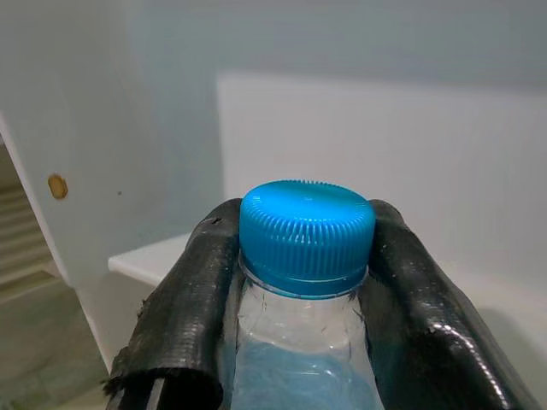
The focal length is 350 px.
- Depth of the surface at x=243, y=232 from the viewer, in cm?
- 7.2 centimetres
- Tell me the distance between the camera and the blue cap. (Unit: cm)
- 6.5 centimetres
